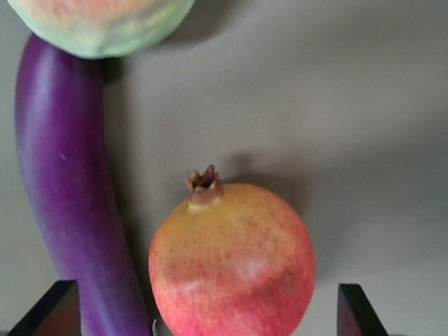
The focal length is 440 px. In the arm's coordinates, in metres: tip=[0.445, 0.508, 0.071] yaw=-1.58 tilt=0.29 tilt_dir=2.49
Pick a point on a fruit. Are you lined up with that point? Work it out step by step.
Fruit: pixel (231, 255)
Spot straight below the gripper: (215, 284)
Offset right in the image ≈ 0.006 m
Offset up in the image ≈ 0.009 m
Image right, in the arm's axes = (cos(yaw), sin(yaw)) = (cos(-1.58), sin(-1.58)) = (-0.009, -1.000)
Image up, in the arm's axes = (-sin(yaw), cos(yaw)) = (1.000, -0.009)
Move = offset right × image right + offset up × image up = 0.006 × (-0.009, -1.000) + 0.009 × (1.000, -0.009) = (0.009, -0.006) m
New position = tip + move = (0.445, 0.508) + (0.009, -0.006) = (0.454, 0.502) m
Length of the move = √(0.009² + (-0.006)²) = 0.011 m
Lined up (within 0.02 m)? 0.011 < 0.02, so yes
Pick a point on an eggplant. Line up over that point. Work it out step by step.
Eggplant: pixel (60, 109)
Spot straight below the gripper: (215, 284)
Offset right in the image ≈ -0.076 m
Offset up in the image ≈ 0.057 m
Image right, in the arm's axes = (cos(yaw), sin(yaw)) = (cos(-1.58), sin(-1.58)) = (-0.009, -1.000)
Image up, in the arm's axes = (-sin(yaw), cos(yaw)) = (1.000, -0.009)
Move = offset right × image right + offset up × image up = -0.076 × (-0.009, -1.000) + 0.057 × (1.000, -0.009) = (0.058, 0.075) m
New position = tip + move = (0.445, 0.508) + (0.058, 0.075) = (0.503, 0.583) m
Length of the move = √(0.058² + 0.075²) = 0.095 m
Lined up before the move (within 0.02 m)? 0.095 ≥ 0.02, so no
